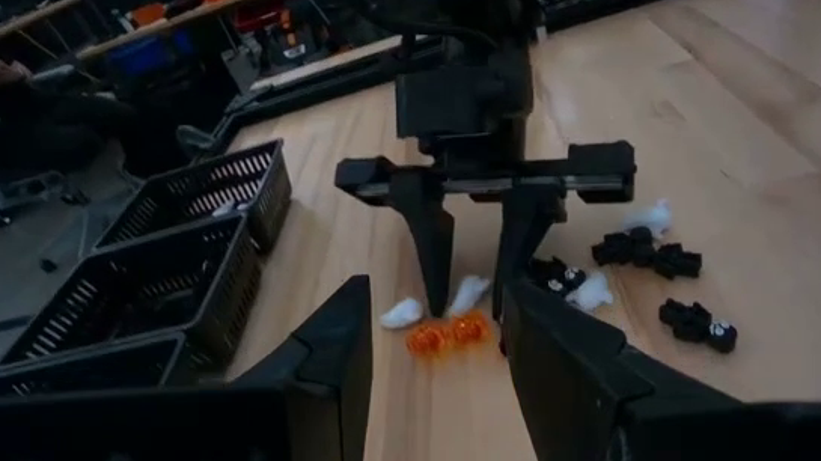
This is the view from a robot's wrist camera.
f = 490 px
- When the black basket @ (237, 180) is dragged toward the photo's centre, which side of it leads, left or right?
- right
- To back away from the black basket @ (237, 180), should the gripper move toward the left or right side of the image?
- right
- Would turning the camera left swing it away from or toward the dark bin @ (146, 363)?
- toward
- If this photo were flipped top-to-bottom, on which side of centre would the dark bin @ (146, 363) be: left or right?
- left
